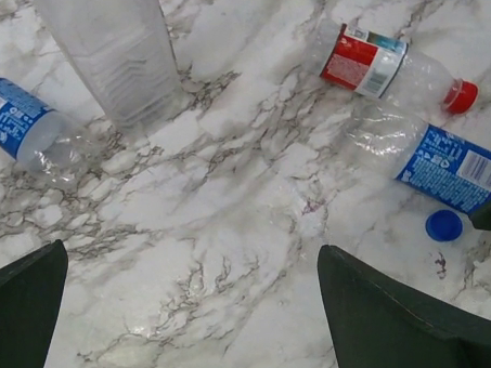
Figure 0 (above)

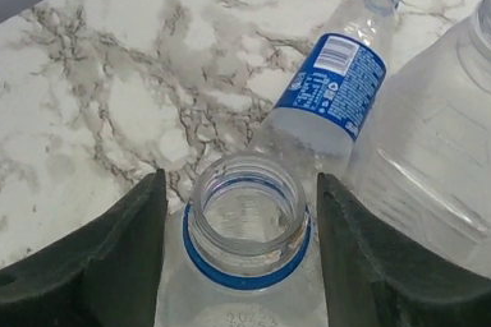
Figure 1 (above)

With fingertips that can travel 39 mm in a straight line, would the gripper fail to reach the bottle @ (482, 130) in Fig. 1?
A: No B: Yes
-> B
